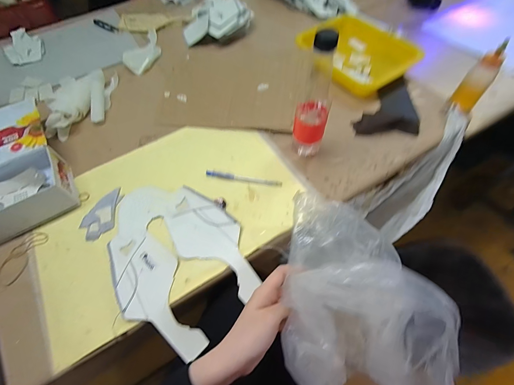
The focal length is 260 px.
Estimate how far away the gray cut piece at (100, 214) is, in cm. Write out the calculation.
Edge pixels: (121, 197), (85, 238)
Real size across the line of sight ≈ 9.6 cm
Size in the image = √((121 - 85)² + (238 - 197)²) = 55 px
Distance from the camera = focal length × real size / size in the image = 260 × 9.6 / 55 = 45.4 cm
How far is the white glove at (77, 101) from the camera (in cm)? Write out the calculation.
Edge pixels: (45, 120), (117, 85)
Real size across the line of sight ≈ 18.3 cm
Size in the image = √((117 - 45)² + (120 - 85)²) = 80 px
Distance from the camera = focal length × real size / size in the image = 260 × 18.3 / 80 = 59.5 cm
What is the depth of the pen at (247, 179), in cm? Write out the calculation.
Edge pixels: (205, 172), (282, 185)
Real size across the line of sight ≈ 14.4 cm
Size in the image = √((282 - 205)² + (185 - 172)²) = 78 px
Distance from the camera = focal length × real size / size in the image = 260 × 14.4 / 78 = 48.0 cm
